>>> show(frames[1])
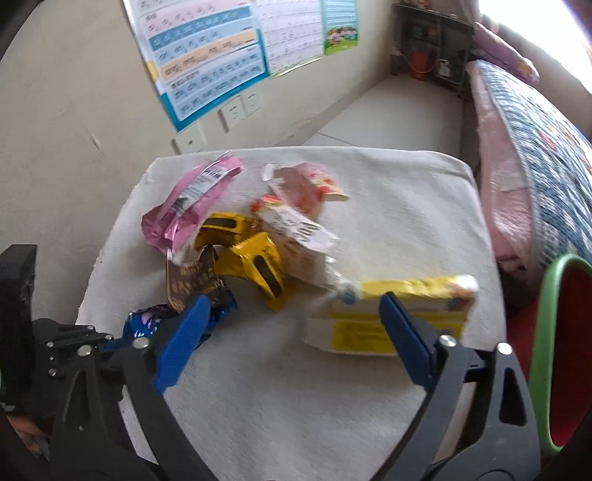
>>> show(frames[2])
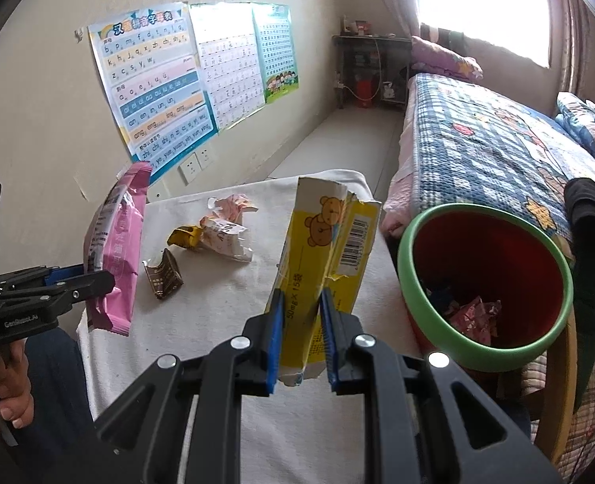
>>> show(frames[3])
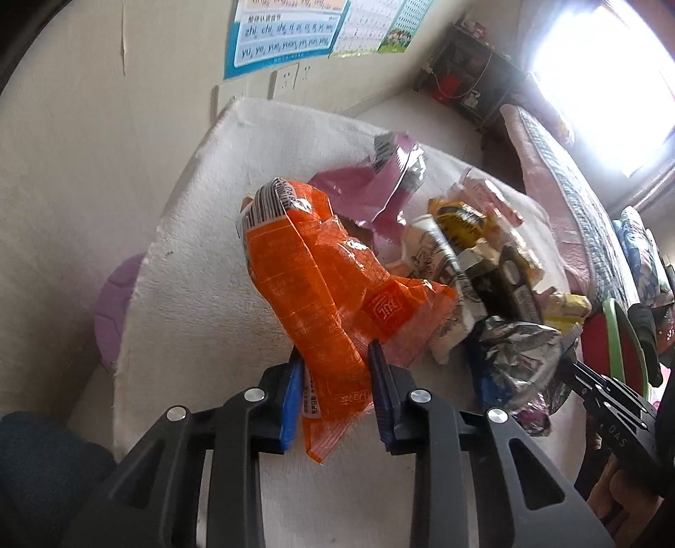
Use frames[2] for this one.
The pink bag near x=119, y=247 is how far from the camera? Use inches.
about 6.4 in
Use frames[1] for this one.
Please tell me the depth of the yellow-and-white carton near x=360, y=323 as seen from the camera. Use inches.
about 6.2 in
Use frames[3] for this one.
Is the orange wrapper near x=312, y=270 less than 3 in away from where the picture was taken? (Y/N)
N
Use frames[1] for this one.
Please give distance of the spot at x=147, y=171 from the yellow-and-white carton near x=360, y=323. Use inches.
about 16.3 in
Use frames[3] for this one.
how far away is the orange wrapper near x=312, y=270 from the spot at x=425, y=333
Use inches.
about 3.0 in
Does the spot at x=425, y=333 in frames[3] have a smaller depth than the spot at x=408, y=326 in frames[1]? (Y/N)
N
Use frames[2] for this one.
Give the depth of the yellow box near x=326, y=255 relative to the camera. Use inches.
about 4.5 in
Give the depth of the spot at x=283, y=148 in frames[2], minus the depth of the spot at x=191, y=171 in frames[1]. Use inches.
45.5 in
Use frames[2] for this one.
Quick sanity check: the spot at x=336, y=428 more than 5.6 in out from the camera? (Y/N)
Y
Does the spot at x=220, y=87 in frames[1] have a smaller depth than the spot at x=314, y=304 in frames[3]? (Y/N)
N
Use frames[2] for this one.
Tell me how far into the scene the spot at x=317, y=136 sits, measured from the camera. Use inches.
about 64.0 in
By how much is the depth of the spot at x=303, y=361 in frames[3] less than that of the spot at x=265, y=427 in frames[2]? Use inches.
4.1 in
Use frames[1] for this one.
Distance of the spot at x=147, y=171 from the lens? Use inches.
about 13.6 in
